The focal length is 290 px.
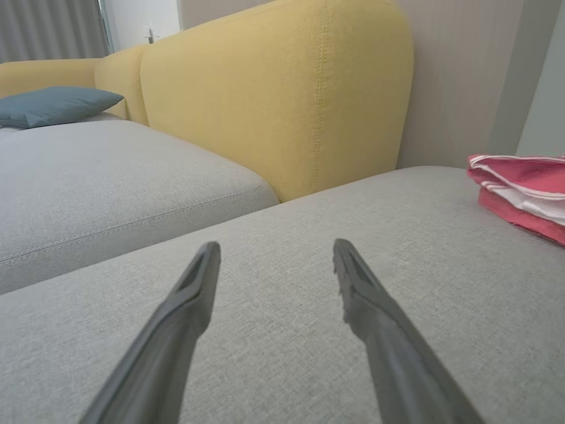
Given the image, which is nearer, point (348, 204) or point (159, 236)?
point (348, 204)

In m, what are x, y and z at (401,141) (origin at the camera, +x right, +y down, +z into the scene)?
(0.295, -0.174, 0.723)

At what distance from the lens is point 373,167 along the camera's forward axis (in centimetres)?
65.2

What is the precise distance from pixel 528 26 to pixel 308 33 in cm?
41.7

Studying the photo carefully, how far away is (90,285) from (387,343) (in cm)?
24.4

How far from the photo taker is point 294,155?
588mm

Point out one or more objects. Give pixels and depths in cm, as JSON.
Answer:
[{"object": "yellow backrest", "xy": [275, 88], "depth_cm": 57.3}, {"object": "blue pillow", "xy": [46, 106], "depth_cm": 118.4}]

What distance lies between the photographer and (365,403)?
5.25 inches

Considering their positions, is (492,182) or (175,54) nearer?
(492,182)

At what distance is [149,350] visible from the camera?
0.061 metres

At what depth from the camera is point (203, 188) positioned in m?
0.510

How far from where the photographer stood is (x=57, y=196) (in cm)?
43.6

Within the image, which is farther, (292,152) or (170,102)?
(170,102)

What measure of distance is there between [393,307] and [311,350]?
10.3cm

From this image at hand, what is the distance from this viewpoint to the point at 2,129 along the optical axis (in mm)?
1250

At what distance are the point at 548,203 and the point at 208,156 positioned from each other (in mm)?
599

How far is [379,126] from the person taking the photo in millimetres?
614

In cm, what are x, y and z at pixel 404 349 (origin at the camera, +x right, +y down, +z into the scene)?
(2.7, 3.0, 6.2)
